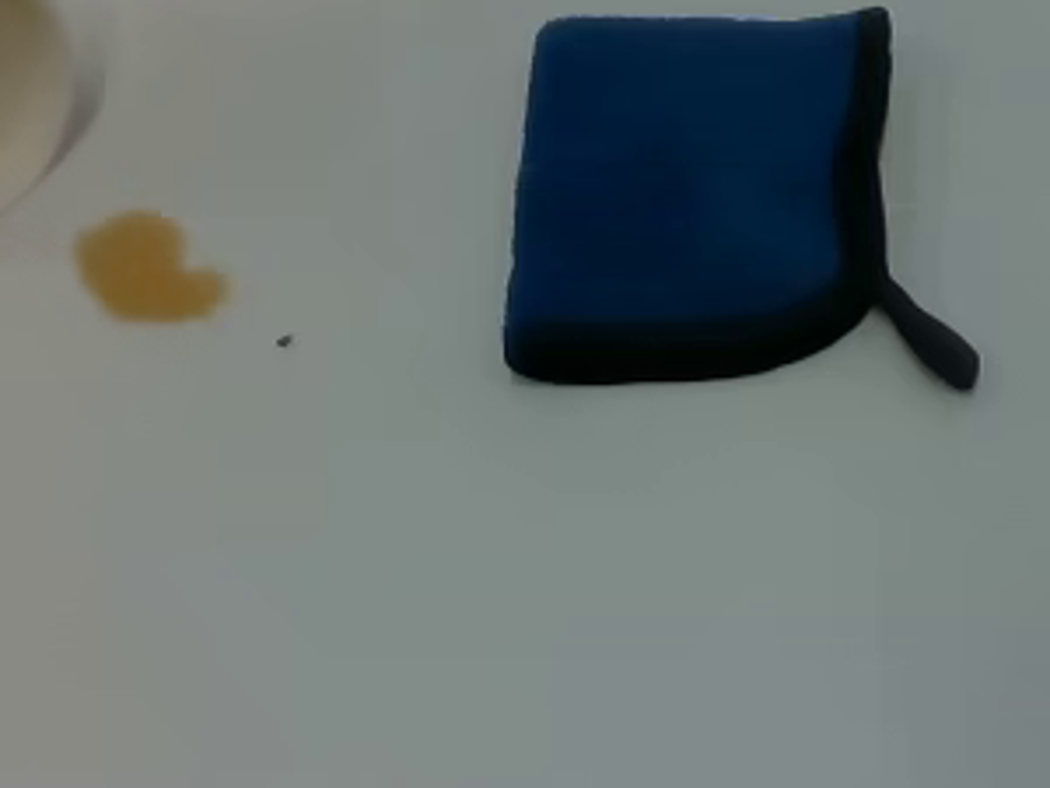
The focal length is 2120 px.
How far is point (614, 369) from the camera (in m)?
0.584
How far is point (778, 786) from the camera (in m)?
0.519
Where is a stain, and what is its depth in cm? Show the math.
Pixel: (134, 271)
Endpoints: (106, 310), (183, 238)
Apparent size = sqrt((183 - 106)^2 + (310 - 238)^2) = 105 px
Actual size ≈ 3.1 cm
Distance = focal length * actual size / apparent size = 2120 * 3.1 / 105 = 62.6 cm
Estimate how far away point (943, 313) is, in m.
0.591
